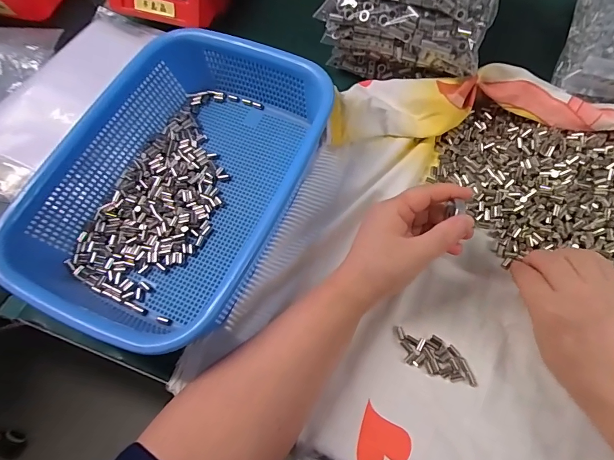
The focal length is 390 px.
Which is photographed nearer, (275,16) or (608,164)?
(608,164)

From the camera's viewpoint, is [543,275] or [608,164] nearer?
[543,275]

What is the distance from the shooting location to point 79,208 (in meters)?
0.391

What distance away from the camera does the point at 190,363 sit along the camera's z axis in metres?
0.347

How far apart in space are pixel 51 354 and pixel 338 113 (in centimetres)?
129.2

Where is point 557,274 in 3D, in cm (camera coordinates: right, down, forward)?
(19.7, 3.5, 28.7)

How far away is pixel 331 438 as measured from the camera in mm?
313

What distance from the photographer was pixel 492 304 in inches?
13.20

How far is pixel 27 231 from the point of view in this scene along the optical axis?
0.352m

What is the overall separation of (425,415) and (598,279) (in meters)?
0.170

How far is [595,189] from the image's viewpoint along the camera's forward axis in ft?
1.082

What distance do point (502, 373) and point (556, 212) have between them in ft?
0.503

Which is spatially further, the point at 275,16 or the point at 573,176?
the point at 275,16

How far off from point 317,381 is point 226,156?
0.804ft

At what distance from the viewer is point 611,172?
327 millimetres

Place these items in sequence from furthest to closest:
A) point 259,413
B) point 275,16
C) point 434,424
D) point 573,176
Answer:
point 275,16 → point 573,176 → point 434,424 → point 259,413

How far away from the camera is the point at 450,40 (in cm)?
33.8

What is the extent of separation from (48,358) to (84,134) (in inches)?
46.64

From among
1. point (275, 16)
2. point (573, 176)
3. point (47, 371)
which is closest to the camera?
point (573, 176)

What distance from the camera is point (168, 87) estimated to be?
0.430 meters

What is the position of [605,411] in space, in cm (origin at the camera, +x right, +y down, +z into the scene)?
(20.9, 12.7, 25.4)

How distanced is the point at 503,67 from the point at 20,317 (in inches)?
20.07

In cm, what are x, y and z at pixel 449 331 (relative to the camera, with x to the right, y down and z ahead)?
(12.6, 8.9, 33.0)
